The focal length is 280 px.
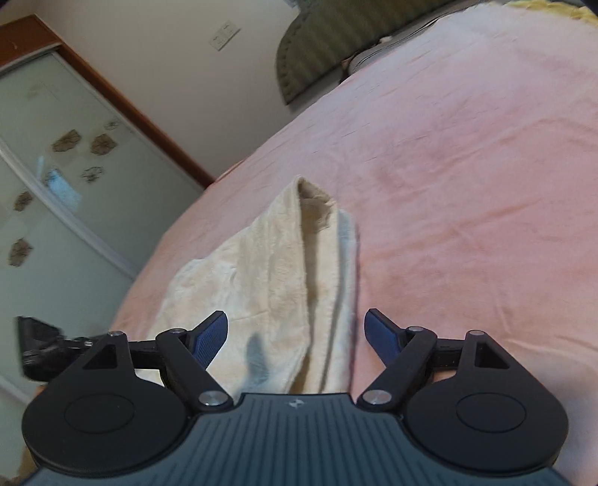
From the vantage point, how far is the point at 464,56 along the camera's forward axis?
28.6 cm

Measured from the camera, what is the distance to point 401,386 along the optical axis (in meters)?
0.061

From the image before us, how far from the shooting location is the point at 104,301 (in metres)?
0.978

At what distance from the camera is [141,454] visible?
3.6 centimetres

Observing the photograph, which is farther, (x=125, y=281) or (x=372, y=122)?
(x=125, y=281)

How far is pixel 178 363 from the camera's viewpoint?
0.071 metres

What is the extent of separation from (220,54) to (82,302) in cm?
138.0

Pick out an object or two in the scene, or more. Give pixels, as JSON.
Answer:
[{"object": "pants", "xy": [277, 269]}, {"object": "sliding wardrobe door", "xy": [49, 180]}]

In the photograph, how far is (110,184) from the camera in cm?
121.2

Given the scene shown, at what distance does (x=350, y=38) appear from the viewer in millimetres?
1015

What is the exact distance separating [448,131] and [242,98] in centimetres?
142.7

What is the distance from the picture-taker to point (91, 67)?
1187 millimetres

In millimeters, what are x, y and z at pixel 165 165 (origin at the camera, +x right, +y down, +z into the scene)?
(-822, -550, 1571)

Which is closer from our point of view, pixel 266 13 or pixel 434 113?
pixel 434 113

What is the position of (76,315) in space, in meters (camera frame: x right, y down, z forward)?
(-0.887, 0.253, 0.856)

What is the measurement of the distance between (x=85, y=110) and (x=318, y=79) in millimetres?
1401

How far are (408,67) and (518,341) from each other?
1.639ft

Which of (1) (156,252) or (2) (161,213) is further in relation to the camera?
(2) (161,213)
